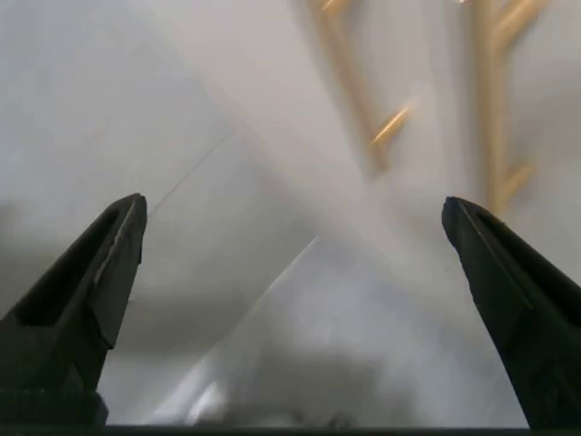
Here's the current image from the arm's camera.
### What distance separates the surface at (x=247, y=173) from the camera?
Somewhere near 68.8 centimetres.

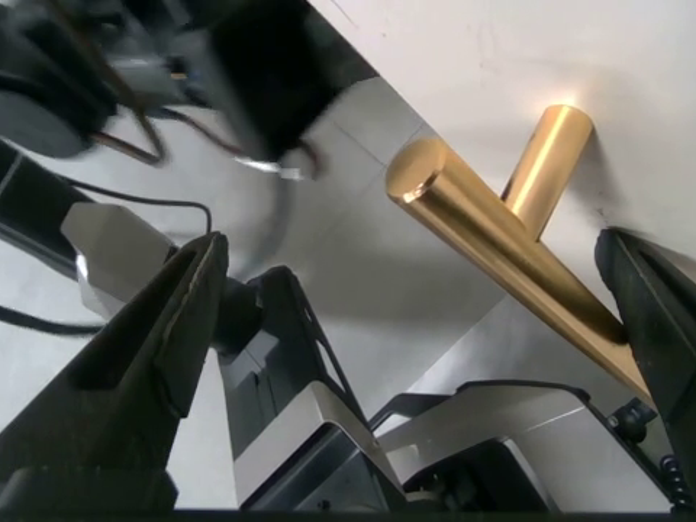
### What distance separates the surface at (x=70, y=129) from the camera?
Somewhere near 28.7 centimetres.

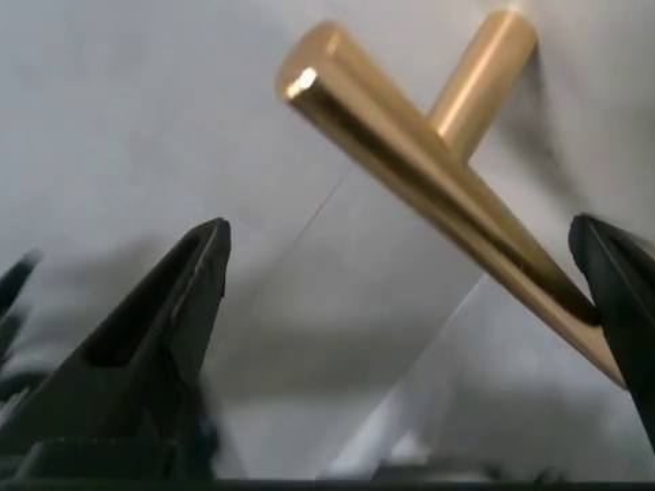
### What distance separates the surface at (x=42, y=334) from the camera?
Somewhere near 58.2 centimetres.

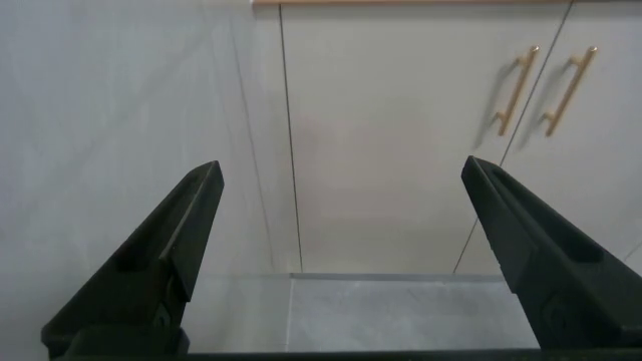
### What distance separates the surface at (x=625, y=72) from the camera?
Somewhere near 49.8 centimetres.

